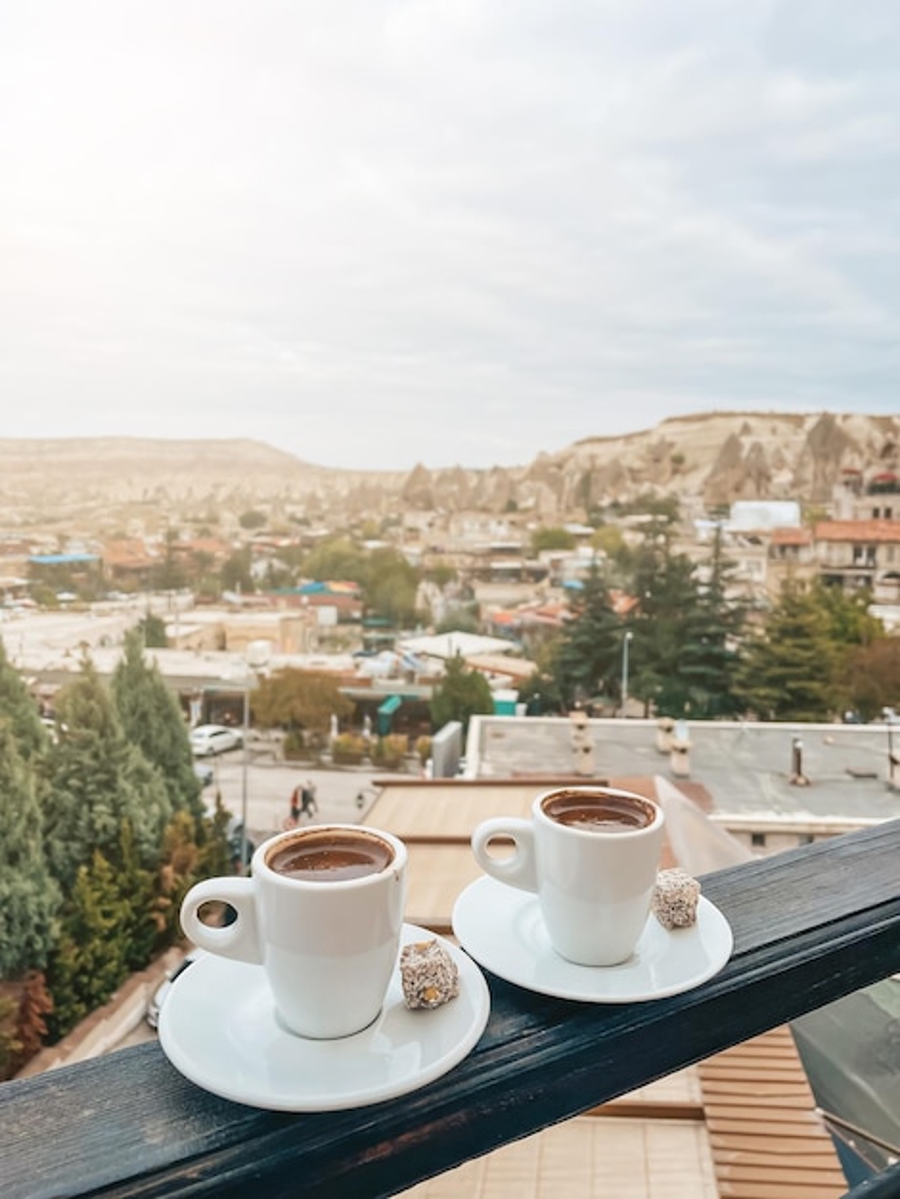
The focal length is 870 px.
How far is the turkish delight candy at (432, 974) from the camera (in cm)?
31.7
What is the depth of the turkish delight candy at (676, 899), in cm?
37.7
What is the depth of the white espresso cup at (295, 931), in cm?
29.6
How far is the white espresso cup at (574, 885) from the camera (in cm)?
34.7
